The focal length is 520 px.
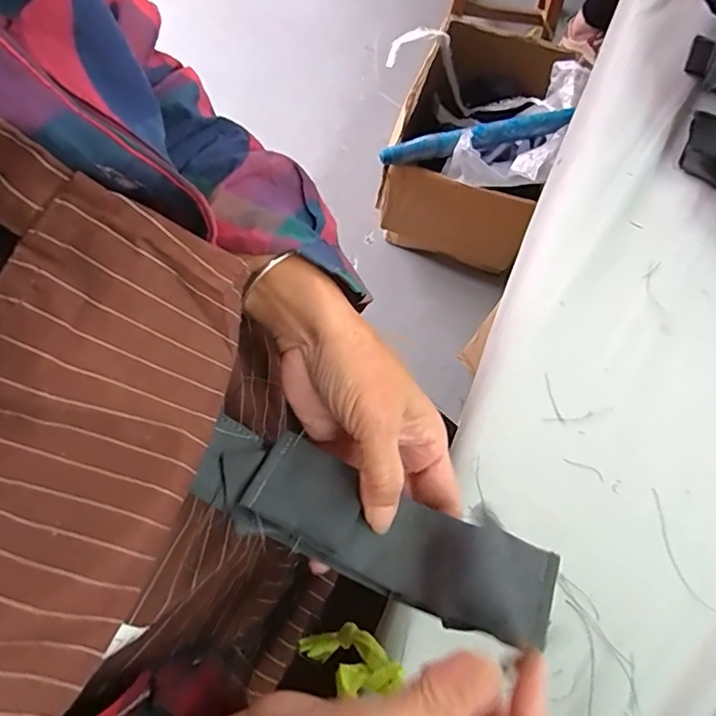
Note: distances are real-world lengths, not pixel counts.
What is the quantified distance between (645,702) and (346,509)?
0.671 ft

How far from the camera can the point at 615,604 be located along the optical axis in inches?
11.99

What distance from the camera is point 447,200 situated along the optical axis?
1.091 m

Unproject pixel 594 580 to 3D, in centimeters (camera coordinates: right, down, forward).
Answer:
(14.0, 13.2, 31.0)

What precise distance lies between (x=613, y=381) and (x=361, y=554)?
0.210 meters

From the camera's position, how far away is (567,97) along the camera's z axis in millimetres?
1045

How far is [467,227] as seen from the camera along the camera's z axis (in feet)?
3.634

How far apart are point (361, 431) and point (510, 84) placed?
1.168m

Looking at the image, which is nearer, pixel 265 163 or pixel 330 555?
pixel 330 555

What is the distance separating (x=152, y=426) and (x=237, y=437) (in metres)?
0.079

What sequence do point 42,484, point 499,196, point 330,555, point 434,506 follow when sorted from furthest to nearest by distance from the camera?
1. point 499,196
2. point 434,506
3. point 330,555
4. point 42,484

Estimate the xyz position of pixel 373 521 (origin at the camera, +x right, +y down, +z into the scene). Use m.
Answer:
(0.007, 0.080, 0.256)

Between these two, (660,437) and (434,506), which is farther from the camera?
(660,437)

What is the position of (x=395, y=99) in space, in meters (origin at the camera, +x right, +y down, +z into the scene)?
(0.099, -0.681, 1.376)

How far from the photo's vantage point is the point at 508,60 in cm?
115.1

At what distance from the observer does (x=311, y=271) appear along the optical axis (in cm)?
27.7

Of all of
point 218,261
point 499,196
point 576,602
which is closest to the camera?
point 218,261

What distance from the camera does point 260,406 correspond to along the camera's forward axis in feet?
1.096

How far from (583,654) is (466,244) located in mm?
940

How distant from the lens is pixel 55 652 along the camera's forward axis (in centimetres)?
17.4

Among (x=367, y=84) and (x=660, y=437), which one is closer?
(x=660, y=437)

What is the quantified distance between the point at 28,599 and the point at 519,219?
1.017m

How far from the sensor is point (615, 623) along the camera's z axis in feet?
0.989
